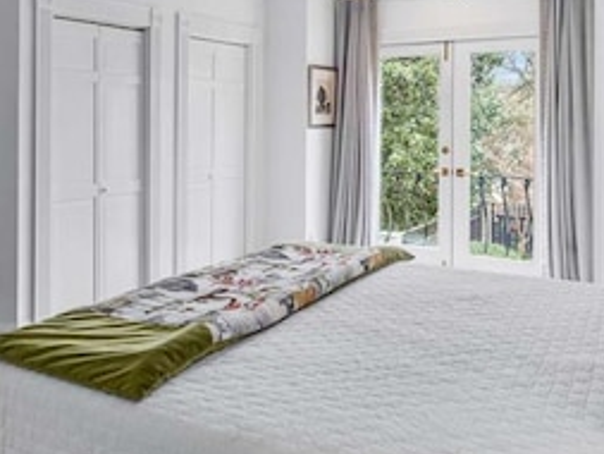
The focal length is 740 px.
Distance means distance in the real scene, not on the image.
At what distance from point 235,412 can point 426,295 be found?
1.14 meters

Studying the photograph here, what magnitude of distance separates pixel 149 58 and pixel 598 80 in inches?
106

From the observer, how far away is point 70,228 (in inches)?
159

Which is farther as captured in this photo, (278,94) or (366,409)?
(278,94)

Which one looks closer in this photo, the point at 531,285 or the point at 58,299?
the point at 531,285

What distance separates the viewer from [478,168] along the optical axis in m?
5.66

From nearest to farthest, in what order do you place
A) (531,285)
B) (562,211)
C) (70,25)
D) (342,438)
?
(342,438), (531,285), (70,25), (562,211)

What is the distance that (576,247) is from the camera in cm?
515

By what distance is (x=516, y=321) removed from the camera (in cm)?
228

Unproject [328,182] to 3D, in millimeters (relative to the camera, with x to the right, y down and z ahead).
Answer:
(182, -364, 5895)

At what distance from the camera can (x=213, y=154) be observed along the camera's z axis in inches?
202

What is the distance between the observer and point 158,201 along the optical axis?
4607mm

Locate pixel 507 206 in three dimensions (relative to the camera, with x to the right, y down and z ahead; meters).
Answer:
(1.42, -0.18, 5.61)

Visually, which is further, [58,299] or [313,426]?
[58,299]

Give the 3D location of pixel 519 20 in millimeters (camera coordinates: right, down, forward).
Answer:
(1478, -1448, 5276)

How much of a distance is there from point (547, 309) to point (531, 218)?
10.6 ft

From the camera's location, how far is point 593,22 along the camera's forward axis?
16.1 feet

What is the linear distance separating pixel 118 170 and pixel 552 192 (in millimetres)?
2840

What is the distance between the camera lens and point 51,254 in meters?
3.89

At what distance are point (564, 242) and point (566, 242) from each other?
14 mm

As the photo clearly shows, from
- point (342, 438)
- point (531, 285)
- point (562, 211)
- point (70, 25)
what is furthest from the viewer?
point (562, 211)

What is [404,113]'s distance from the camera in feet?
19.0

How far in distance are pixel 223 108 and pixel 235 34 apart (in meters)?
0.54
